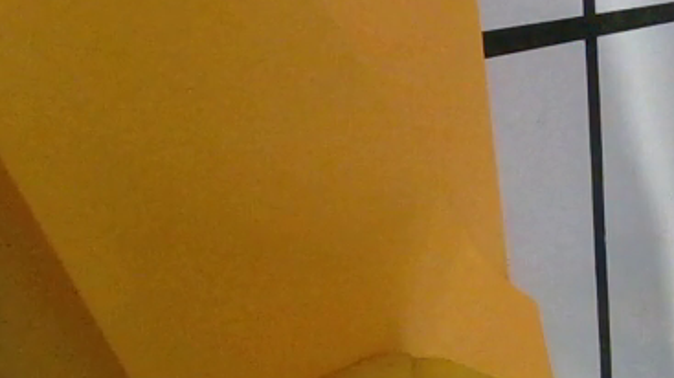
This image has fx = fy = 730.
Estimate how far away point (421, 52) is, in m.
0.096
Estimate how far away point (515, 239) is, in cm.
11.5
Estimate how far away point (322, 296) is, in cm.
8.4
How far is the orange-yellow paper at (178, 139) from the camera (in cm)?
7.7
